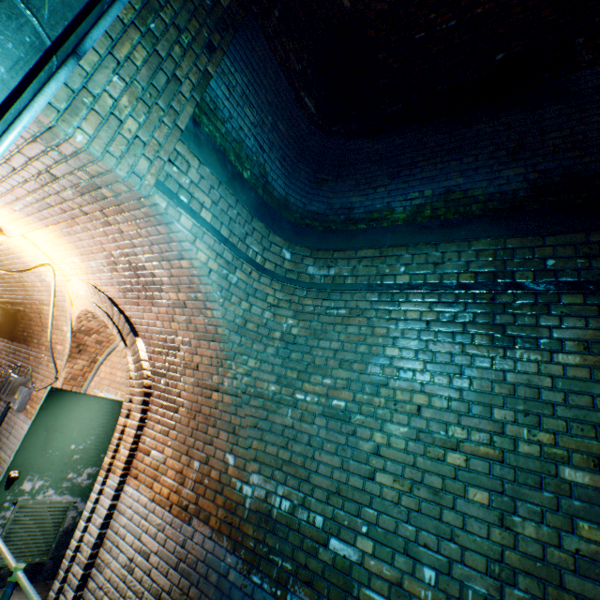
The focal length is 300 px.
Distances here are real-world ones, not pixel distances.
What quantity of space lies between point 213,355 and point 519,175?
357cm

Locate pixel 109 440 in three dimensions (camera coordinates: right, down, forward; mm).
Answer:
(-2648, 1945, 4164)

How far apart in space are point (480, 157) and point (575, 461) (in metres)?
2.85

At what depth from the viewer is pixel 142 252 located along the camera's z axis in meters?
3.14

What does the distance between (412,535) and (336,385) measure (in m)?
1.22

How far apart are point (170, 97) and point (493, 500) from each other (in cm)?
375

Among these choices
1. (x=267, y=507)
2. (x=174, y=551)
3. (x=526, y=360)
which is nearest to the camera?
(x=526, y=360)

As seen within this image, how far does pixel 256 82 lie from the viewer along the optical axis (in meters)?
3.37

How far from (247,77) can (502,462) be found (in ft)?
13.8

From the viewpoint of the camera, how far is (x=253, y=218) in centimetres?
339

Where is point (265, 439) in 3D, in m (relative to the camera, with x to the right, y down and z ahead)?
(-0.34, 1.37, 2.95)

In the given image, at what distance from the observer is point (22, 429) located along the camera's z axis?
5418 millimetres

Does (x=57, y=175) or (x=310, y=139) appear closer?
(x=57, y=175)

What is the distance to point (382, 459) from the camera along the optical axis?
242cm

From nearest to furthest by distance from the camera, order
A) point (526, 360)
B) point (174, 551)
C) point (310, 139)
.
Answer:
point (526, 360)
point (174, 551)
point (310, 139)

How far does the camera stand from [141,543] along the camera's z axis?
125 inches

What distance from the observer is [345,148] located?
4.26m

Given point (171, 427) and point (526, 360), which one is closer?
point (526, 360)

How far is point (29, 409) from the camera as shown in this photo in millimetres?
5598

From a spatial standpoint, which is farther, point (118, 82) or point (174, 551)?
point (174, 551)

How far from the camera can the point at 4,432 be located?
5.73 metres

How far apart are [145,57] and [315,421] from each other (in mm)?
3252

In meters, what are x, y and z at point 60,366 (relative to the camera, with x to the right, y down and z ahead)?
(-4.39, 1.21, 5.49)
